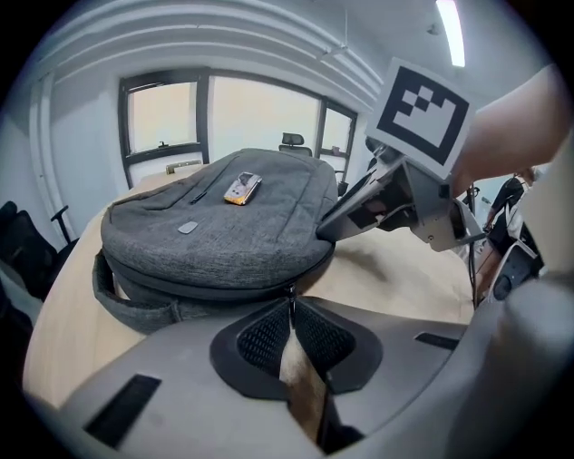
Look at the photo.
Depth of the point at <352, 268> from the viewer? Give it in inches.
6.0 in

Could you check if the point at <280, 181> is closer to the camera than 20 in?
yes

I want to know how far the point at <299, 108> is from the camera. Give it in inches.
58.3 in

